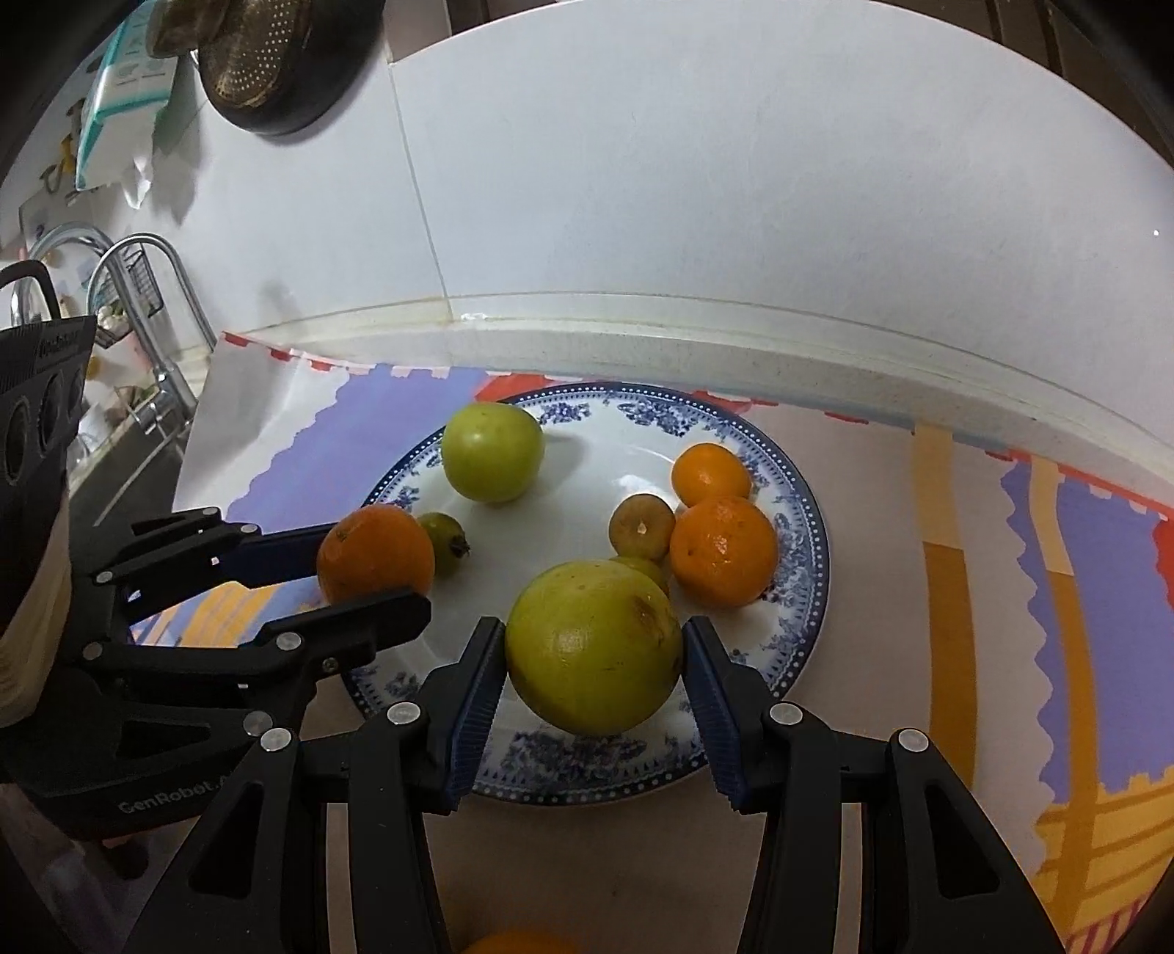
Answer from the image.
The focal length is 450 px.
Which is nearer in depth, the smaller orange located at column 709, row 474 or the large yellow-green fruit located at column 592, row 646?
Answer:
the large yellow-green fruit
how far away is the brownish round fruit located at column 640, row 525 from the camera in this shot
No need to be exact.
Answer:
approx. 17 centimeters
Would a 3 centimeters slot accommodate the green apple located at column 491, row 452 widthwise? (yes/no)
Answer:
no
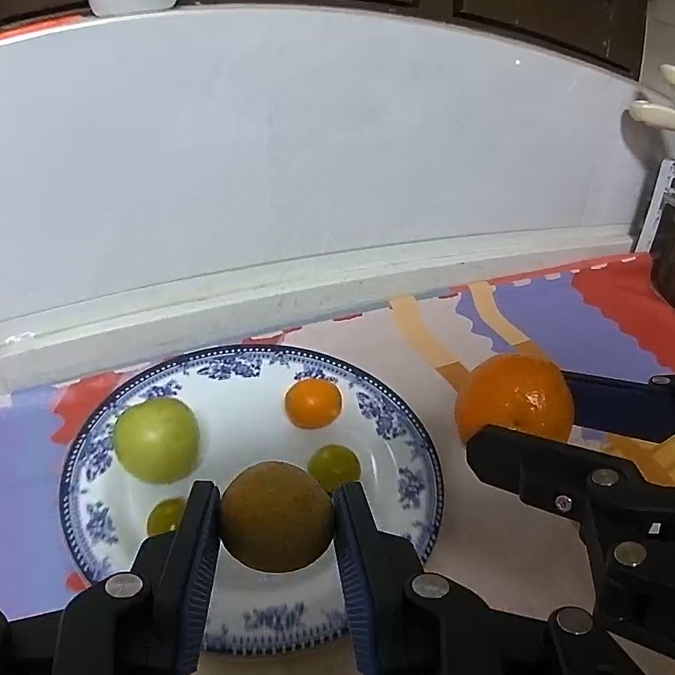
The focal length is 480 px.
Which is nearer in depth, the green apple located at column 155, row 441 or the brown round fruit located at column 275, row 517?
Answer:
the brown round fruit
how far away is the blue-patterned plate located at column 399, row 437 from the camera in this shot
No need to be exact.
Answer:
approx. 29 centimeters
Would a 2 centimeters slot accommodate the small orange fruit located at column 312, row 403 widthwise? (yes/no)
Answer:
no
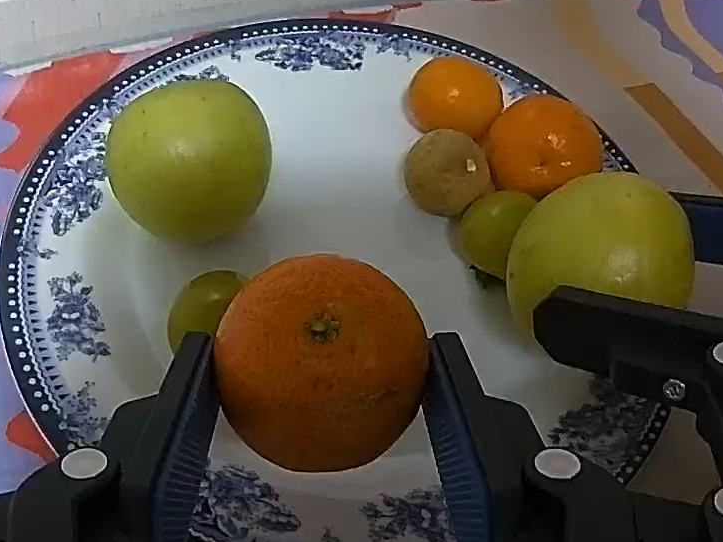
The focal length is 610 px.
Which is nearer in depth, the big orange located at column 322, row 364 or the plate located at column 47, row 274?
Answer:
the big orange
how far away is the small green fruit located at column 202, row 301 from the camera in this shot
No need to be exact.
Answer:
approx. 15 centimeters
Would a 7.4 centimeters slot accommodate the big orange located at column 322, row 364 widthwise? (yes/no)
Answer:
yes
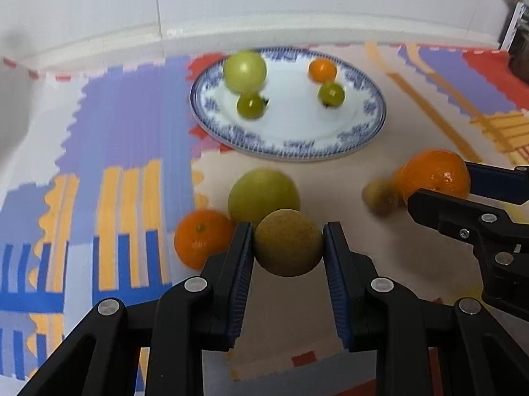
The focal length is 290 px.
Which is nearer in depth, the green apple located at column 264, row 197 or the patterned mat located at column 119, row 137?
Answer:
the green apple
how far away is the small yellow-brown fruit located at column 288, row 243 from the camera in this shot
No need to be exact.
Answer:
approx. 11 centimeters
